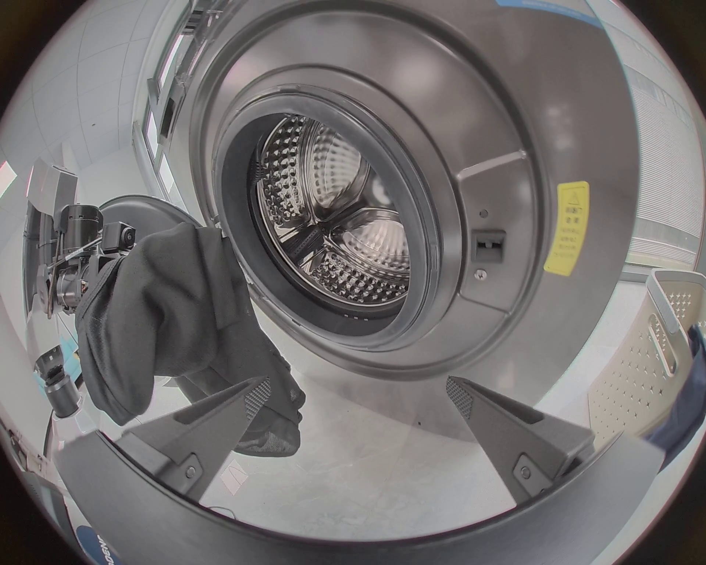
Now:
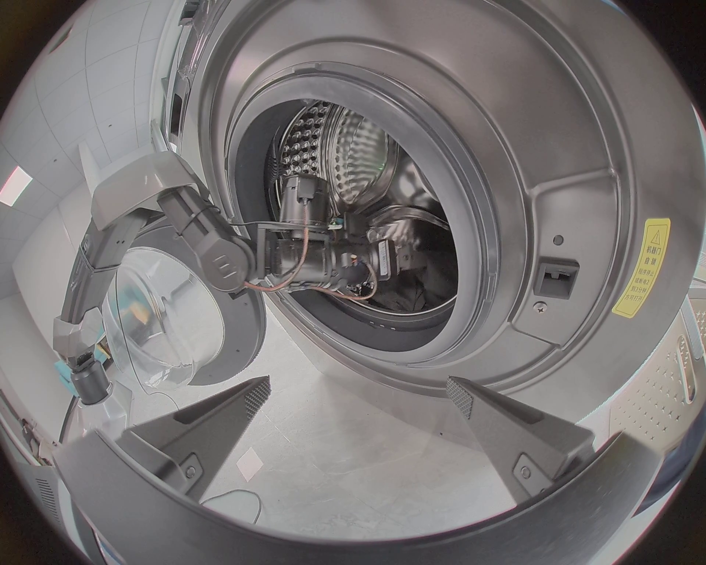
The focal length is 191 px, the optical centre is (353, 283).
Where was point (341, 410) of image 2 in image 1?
[321, 409]
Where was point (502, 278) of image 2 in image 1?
[444, 252]
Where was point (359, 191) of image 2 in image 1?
[335, 196]
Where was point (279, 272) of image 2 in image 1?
moved
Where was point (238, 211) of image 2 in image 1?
[221, 210]
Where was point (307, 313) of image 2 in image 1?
[285, 308]
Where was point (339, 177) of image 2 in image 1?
[317, 183]
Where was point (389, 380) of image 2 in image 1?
[364, 369]
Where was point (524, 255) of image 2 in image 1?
[458, 231]
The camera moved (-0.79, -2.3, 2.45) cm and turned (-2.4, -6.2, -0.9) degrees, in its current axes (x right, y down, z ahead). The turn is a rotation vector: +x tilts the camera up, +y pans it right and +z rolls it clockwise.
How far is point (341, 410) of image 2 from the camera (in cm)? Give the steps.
Same point in image 1: (321, 409)
Lens distortion: too large to triangulate
Depth ≈ 48.9 cm
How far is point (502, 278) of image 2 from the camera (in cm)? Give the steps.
Same point in image 1: (444, 252)
Lens distortion: too large to triangulate
Depth ≈ 9.1 cm
